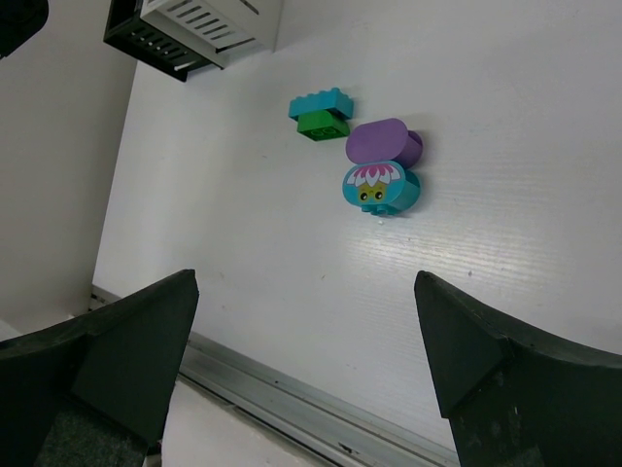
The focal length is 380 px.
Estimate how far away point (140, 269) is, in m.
0.626
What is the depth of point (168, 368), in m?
0.122
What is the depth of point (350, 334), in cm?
36.1
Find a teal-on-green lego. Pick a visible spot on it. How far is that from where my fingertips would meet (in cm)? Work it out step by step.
Where the fingertips would meet: at (304, 280), depth ≈ 14.9 cm
Teal-on-green lego: at (333, 101), depth ≈ 37.7 cm
Forward = object depth − fingertip depth = 37.7 − 14.9 = 22.8 cm
Right of the fingertips ≈ 2.0 cm
Down from the fingertips ≈ -14.7 cm
Total distance = √(forward² + right² + down²) = √(22.8² + 2.0² + (-14.7)²) = 27.2 cm
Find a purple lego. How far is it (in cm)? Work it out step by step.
Position in the image: (385, 140)
Opposite edges: (348, 138), (422, 145)
Size in the image = √((422 − 348)² + (145 − 138)²) = 74 px
Real size ≈ 6.7 cm
Depth = focal length × real size / size in the image = 380 × 6.7 / 74 = 34.4 cm
